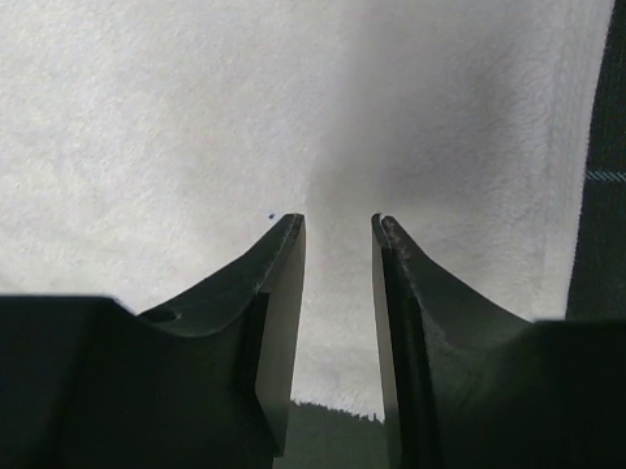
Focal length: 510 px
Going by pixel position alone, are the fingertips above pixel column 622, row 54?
No
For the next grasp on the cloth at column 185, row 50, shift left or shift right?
Left
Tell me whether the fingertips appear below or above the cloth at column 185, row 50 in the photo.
Below
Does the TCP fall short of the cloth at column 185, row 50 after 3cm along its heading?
Yes
